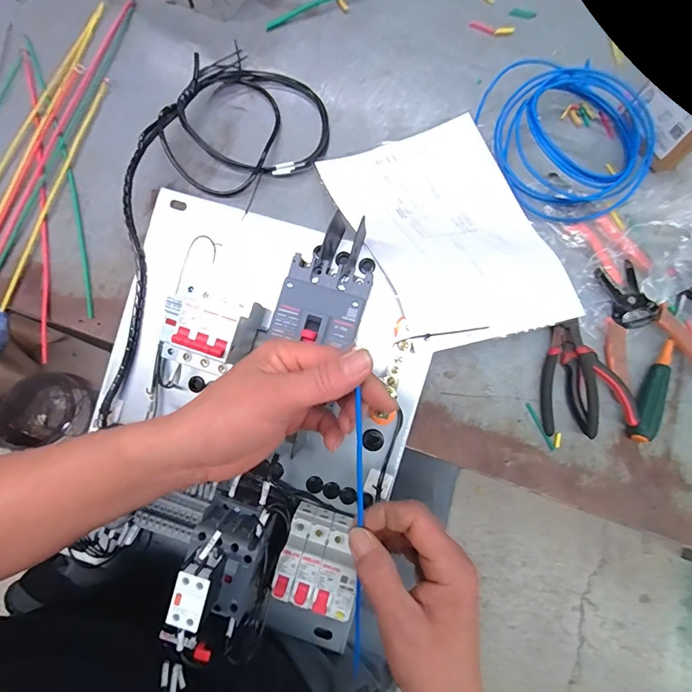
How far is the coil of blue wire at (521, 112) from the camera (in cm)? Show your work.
Opposite edges: (474, 119), (653, 120)
Actual span ≈ 22.3 cm
Span in pixels = √((653 - 474)² + (120 - 119)²) = 179 px
Focal length ≈ 400 px
Distance from the camera = focal length · actual span / span in pixels = 400 · 22.3 / 179 = 49.8 cm
